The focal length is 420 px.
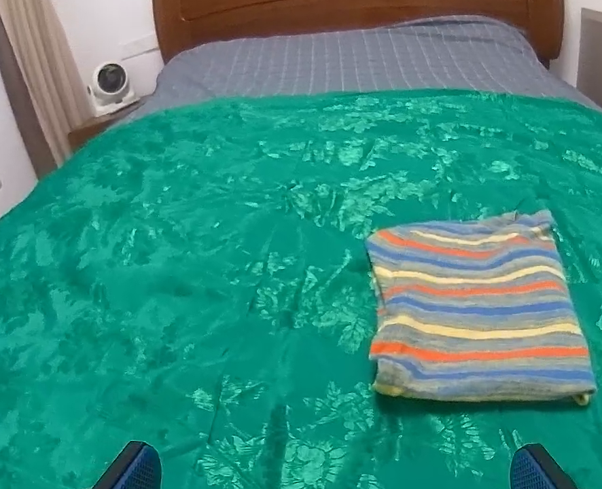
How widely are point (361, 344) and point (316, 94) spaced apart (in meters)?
0.91

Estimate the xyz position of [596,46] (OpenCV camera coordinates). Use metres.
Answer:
(1.234, -0.954, 1.348)

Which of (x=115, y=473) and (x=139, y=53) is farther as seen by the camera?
(x=139, y=53)

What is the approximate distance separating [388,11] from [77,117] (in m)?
1.67

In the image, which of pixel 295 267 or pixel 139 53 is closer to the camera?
pixel 295 267

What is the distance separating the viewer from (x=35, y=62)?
5.682ft

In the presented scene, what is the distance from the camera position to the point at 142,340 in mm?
399

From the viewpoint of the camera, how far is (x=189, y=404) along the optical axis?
0.33 metres

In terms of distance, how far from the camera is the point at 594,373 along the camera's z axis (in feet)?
0.92

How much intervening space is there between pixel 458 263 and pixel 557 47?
1653mm

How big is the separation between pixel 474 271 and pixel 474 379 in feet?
0.47

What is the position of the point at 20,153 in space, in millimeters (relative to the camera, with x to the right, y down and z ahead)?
(-1522, -574, 1881)

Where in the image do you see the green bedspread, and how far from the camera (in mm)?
[149, 257], 522 mm

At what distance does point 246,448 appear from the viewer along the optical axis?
0.933 ft

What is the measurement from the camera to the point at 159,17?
1.69 metres

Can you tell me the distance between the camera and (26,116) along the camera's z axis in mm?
1823

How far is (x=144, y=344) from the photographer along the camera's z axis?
0.39 meters

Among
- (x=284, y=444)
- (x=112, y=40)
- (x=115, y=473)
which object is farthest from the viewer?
(x=112, y=40)

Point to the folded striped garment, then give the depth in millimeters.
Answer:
[476, 318], 329 millimeters
